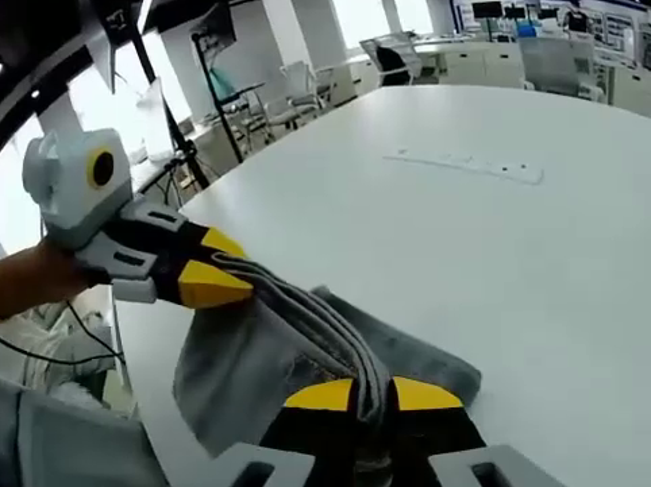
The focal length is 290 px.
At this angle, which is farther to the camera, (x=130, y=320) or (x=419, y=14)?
(x=419, y=14)

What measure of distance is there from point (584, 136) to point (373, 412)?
24.69 inches

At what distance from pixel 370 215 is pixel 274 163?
0.387m

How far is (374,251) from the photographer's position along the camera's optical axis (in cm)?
32.4

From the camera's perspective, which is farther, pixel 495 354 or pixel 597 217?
pixel 597 217

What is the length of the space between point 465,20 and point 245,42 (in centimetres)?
478.5

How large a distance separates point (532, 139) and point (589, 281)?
13.69 inches

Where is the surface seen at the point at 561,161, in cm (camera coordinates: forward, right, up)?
(33.1, 37.4, 14.1)

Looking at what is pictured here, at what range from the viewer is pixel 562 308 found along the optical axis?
182 millimetres

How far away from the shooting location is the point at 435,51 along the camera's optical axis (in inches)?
87.19

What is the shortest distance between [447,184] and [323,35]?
14.631 ft

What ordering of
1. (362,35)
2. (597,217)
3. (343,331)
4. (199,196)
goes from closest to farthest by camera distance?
(343,331), (597,217), (199,196), (362,35)

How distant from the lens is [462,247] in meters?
0.280

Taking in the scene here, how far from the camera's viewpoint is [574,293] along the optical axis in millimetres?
185

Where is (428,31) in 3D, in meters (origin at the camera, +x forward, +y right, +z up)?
(4.865, 2.128, 4.893)

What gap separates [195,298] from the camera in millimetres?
166

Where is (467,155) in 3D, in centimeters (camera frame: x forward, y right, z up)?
(42.3, 23.6, 15.2)

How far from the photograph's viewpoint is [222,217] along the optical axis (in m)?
0.547

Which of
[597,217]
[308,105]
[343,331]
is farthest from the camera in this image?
[308,105]

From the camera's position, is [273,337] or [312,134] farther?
[312,134]

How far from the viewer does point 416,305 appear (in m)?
0.249

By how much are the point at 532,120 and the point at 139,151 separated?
12.621ft

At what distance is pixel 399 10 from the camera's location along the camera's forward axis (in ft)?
14.577
